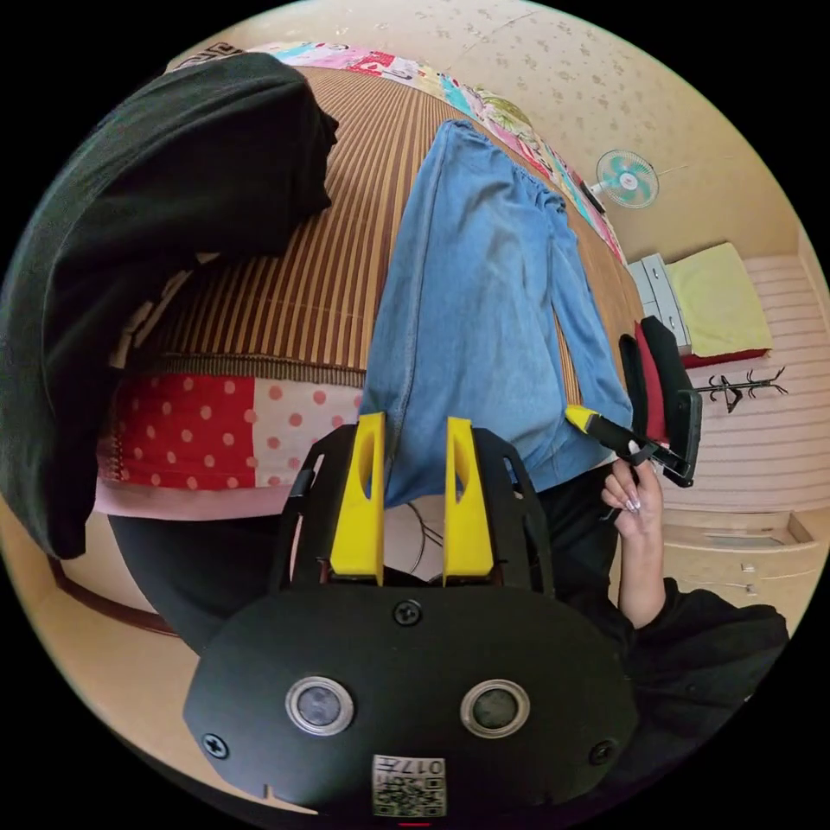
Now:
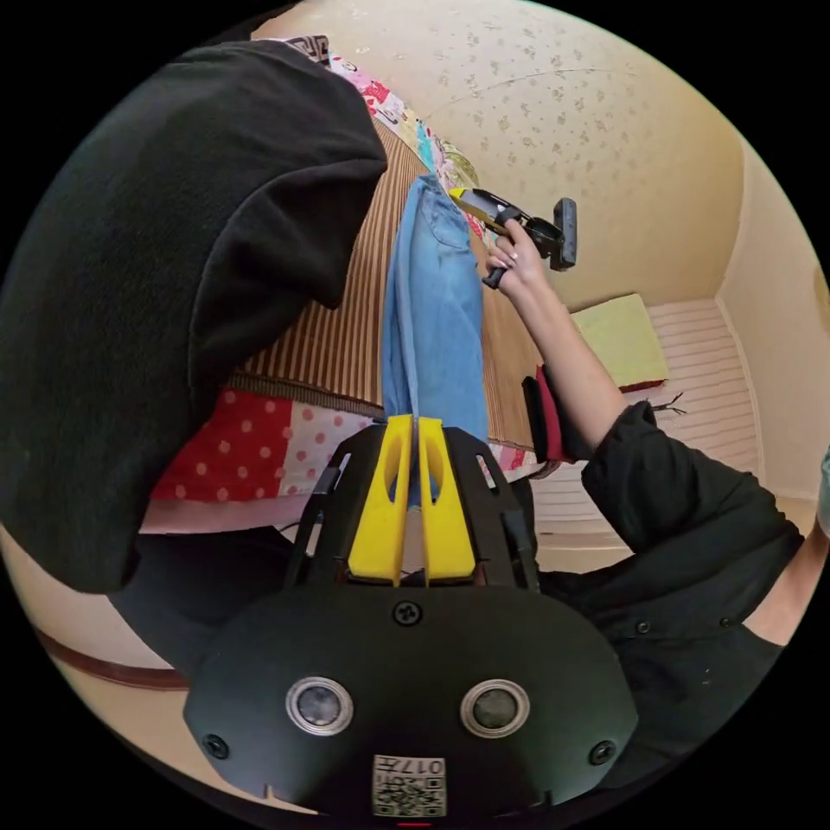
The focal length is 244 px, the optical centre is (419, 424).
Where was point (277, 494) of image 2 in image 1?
[255, 484]
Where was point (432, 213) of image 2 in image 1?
[465, 153]
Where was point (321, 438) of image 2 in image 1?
[297, 420]
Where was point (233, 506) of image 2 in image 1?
[206, 495]
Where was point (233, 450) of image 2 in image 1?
[196, 437]
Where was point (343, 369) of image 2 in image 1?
[327, 332]
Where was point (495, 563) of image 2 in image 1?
on the gripper
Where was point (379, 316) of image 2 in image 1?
[387, 259]
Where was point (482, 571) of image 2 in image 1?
on the gripper
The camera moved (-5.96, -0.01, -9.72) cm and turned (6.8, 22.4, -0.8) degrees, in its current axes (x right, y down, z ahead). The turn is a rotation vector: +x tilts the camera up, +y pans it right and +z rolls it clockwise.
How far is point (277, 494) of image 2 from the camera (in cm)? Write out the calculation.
Match in image 1: (255, 484)
Lens distortion: too large to triangulate
Depth ≈ 19.6 cm
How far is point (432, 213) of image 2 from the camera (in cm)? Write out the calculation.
Match in image 1: (465, 153)
Lens distortion: too large to triangulate
Depth ≈ 48.1 cm
